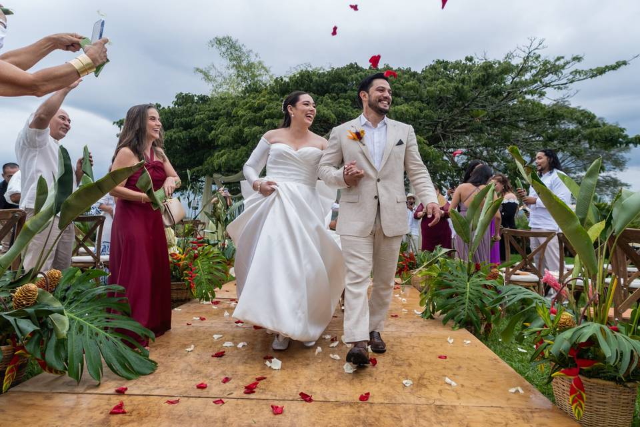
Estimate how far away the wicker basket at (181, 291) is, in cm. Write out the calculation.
Edges: (170, 292), (191, 292)
Physical size ≈ 24.5 cm
Size in the image = 191 - 170 = 21 px
Focal length ≈ 460 px
Distance = focal length * physical size / size in the image = 460 * 24.5 / 21 = 536.7 cm
